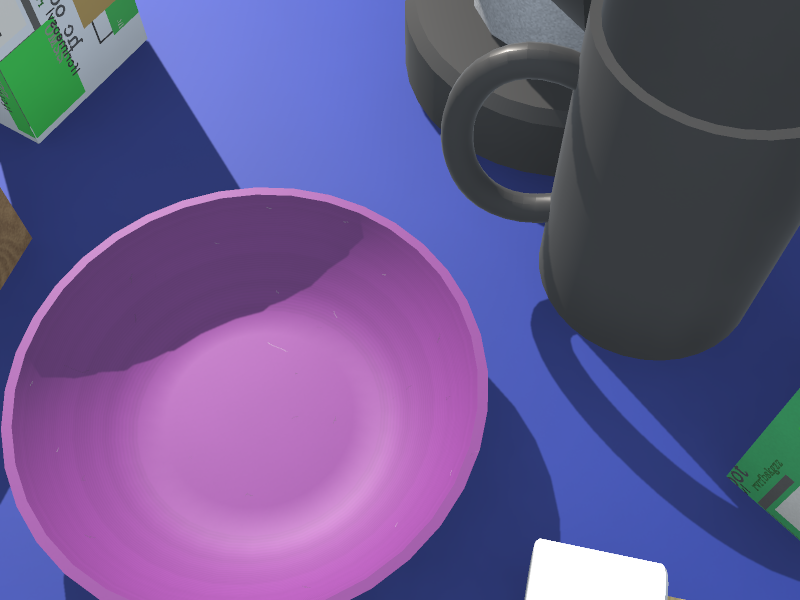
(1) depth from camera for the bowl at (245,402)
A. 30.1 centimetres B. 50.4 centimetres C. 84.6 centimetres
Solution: A
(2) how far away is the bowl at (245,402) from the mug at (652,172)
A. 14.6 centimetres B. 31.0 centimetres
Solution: A
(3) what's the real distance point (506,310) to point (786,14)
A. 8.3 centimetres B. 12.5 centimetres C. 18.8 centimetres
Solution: B
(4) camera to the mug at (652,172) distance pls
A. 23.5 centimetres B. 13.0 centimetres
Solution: A
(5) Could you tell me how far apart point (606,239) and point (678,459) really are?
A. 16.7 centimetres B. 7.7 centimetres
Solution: B
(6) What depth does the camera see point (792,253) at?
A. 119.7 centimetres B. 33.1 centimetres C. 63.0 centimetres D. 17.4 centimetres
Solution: B
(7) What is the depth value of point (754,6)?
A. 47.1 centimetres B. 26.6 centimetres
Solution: B
